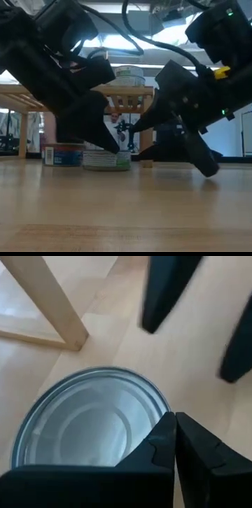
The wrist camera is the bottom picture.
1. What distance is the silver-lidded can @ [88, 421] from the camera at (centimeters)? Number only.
13.4
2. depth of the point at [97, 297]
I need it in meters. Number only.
0.221
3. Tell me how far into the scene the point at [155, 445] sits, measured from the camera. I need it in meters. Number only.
0.070
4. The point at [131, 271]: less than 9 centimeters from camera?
no
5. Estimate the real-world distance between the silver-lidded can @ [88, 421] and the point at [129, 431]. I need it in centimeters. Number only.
2.5
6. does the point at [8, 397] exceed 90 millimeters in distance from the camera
yes
